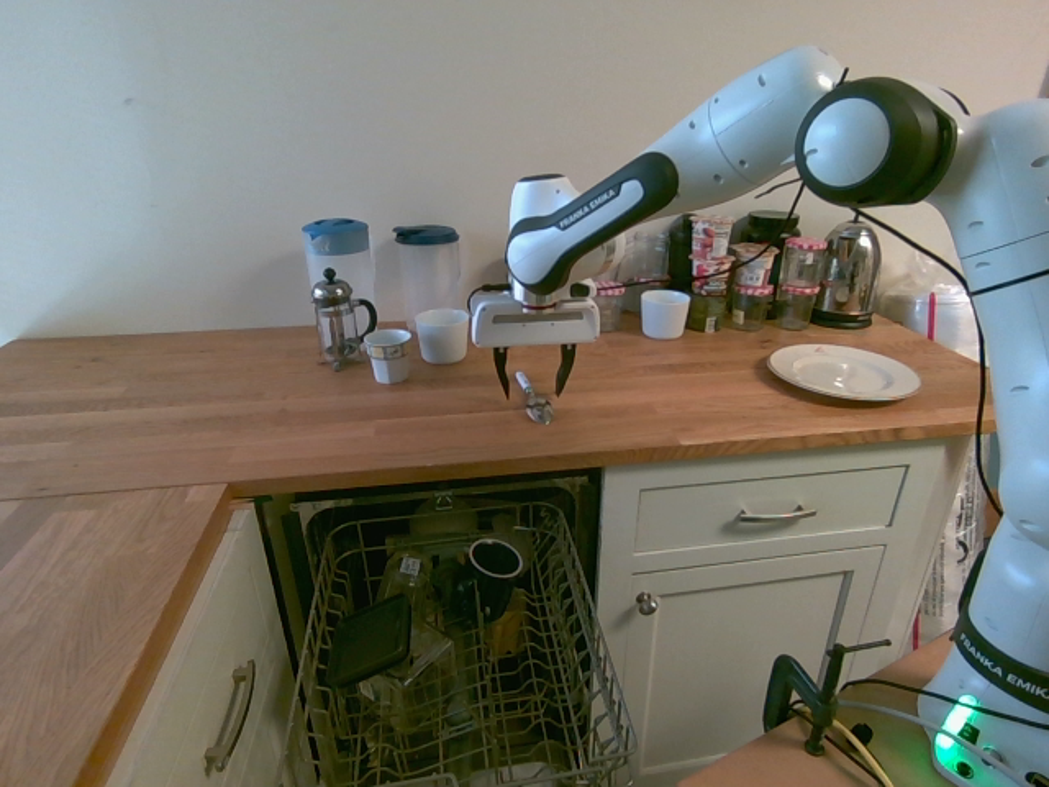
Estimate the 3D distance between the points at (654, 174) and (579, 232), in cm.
11.1
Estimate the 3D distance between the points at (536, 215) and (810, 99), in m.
0.39
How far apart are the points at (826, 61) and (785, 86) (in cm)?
4.2
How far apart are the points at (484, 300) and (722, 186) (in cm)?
40.1
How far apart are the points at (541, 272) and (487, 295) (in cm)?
19.3
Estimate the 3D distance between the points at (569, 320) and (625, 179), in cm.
32.2
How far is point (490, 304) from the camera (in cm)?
98.0
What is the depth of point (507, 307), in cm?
98.5
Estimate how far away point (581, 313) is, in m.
1.01
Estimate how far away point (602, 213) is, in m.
0.74
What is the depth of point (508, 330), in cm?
100.4
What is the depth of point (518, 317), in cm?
99.9
